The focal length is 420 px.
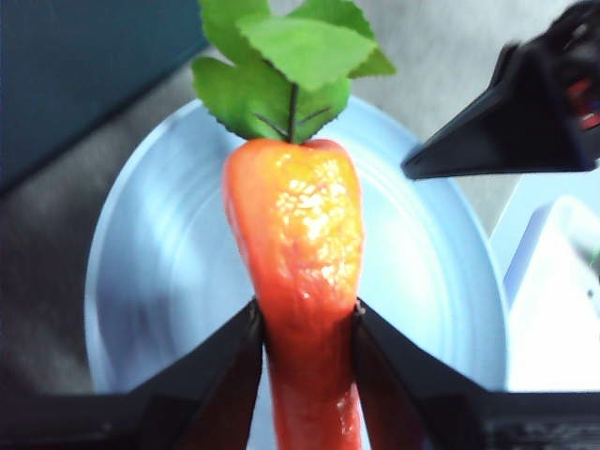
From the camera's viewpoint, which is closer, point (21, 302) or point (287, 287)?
point (287, 287)

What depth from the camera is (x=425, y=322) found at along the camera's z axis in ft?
0.847

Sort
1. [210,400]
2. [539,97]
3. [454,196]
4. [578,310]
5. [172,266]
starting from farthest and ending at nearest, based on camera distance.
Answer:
[578,310], [454,196], [172,266], [539,97], [210,400]

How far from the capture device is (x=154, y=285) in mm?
195

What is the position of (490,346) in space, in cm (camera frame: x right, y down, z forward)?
(10.4, 6.8, 24.2)

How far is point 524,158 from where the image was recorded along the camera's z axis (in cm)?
19.6

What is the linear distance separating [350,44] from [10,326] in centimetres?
19.3

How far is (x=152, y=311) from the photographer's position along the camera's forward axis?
0.190 metres

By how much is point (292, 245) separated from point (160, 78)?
0.204 meters

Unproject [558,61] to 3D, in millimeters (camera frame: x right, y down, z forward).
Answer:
(99, -65, 169)

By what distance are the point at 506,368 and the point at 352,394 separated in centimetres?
14.9

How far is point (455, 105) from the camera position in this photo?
37.5 centimetres

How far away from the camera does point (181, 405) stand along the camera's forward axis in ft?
0.223

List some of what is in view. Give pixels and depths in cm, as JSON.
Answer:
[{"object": "carrot", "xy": [300, 235], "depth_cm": 10.8}, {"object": "plate", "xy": [159, 280], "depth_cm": 19.8}]

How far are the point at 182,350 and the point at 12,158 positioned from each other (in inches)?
5.19

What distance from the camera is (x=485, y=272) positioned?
0.843 ft

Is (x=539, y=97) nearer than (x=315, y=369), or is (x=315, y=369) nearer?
(x=315, y=369)

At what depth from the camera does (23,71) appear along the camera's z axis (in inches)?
9.27
